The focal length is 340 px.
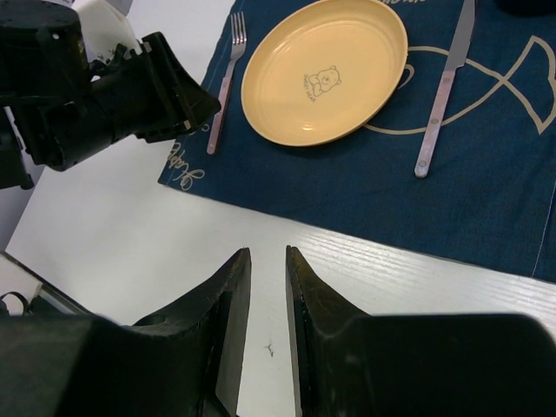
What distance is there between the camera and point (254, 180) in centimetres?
41.3

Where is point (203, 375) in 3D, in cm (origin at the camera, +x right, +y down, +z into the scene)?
(-1.6, 3.5, 7.3)

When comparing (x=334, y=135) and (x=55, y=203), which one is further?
(x=55, y=203)

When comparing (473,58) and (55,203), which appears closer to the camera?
(473,58)

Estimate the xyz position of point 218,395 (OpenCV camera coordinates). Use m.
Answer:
(-0.016, 0.047, 0.087)

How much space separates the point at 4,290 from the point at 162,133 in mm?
463

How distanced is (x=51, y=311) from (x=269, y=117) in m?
0.43

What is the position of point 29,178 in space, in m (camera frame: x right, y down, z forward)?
(-0.196, -0.025, 0.265)

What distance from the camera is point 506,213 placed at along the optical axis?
0.938 feet

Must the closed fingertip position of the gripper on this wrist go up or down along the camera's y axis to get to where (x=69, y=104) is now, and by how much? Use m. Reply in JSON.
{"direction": "up", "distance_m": 0.103}

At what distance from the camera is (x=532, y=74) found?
12.13 inches

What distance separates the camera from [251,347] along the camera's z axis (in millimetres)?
355

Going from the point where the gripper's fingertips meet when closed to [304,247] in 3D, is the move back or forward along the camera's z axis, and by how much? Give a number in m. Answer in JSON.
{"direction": "forward", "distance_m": 0.212}

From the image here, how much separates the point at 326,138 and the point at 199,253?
20.4 cm

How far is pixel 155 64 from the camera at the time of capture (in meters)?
0.32

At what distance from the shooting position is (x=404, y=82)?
363 mm

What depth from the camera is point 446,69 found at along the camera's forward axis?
34.4cm

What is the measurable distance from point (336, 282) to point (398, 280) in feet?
0.19

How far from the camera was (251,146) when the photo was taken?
430 millimetres

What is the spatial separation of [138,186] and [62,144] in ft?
0.78

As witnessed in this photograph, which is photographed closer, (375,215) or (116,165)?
(375,215)

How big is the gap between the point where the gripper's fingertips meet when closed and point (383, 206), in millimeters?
215

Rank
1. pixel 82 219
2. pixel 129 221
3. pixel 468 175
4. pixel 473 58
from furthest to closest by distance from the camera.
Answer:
pixel 82 219
pixel 129 221
pixel 473 58
pixel 468 175

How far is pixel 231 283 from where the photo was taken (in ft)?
0.36

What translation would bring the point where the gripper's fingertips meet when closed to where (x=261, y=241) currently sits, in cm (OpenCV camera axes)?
(-1.6, 1.5, 23.8)

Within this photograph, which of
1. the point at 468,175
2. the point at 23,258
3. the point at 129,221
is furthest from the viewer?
the point at 23,258

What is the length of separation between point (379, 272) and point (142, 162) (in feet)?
1.26
